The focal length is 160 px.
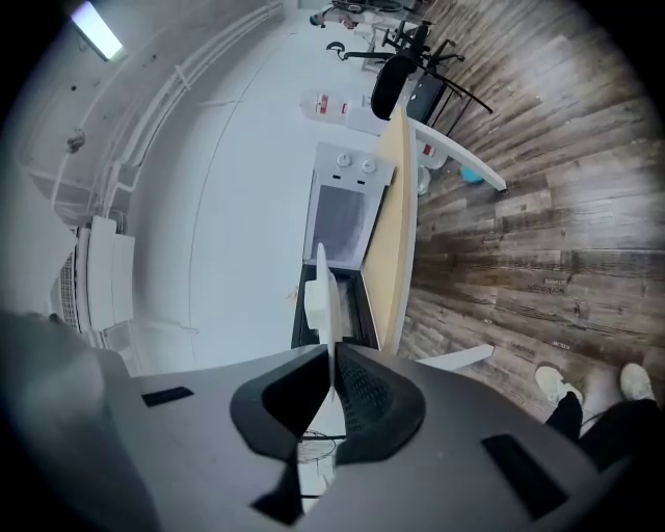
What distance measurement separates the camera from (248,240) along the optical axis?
125.5 centimetres

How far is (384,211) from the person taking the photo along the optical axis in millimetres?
482

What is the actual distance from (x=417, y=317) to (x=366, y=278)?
963 mm

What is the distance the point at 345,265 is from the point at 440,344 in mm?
956

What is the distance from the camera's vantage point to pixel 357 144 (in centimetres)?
135.3

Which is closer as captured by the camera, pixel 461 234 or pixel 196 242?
pixel 461 234

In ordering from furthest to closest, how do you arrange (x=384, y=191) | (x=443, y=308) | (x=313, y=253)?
(x=443, y=308)
(x=313, y=253)
(x=384, y=191)

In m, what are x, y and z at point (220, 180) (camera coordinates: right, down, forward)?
(-1.068, -0.822, 1.200)

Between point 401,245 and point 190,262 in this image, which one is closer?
point 401,245

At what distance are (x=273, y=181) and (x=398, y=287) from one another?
1.39 metres

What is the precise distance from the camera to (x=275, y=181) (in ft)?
4.17

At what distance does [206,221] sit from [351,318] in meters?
1.55

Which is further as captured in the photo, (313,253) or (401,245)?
(313,253)

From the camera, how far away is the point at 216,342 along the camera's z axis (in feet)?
4.01

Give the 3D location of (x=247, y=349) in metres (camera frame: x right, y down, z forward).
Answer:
(-0.793, 0.781, 1.262)

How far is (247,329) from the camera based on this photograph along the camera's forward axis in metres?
1.26

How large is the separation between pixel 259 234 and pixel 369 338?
4.019 ft

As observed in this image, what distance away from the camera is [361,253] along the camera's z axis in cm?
59.4

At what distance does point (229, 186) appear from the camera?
47.82 inches

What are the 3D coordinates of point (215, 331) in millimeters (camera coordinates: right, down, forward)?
(-1112, 625, 1223)

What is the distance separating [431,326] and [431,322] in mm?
32

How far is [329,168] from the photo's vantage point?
40.5 centimetres

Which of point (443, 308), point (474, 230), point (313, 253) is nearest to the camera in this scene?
point (313, 253)
